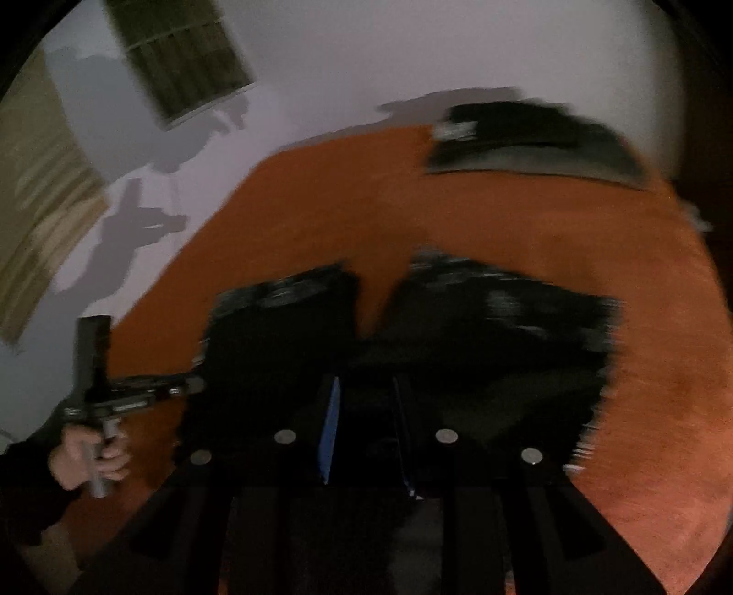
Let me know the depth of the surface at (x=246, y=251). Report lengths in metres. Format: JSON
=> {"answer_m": 0.619}
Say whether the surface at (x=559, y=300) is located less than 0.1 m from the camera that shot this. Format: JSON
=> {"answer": false}
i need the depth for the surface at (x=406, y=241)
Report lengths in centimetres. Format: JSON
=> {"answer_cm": 44.3}
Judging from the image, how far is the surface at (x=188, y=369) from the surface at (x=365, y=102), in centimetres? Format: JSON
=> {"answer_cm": 108.4}
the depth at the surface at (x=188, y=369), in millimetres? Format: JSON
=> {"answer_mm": 426}
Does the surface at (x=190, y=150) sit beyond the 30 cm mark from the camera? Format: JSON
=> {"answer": true}
